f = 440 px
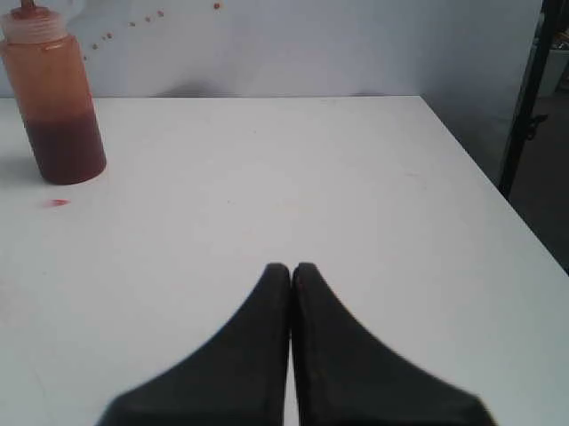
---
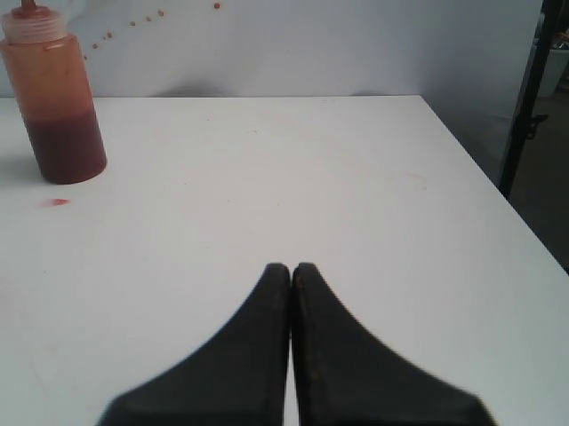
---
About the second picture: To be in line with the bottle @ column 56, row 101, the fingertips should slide 0.204 meters to the left.
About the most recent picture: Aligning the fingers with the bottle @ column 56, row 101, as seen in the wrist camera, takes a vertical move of 0.013 meters up.
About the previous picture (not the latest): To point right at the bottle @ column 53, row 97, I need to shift 0.205 meters to the left and 0.016 meters up.
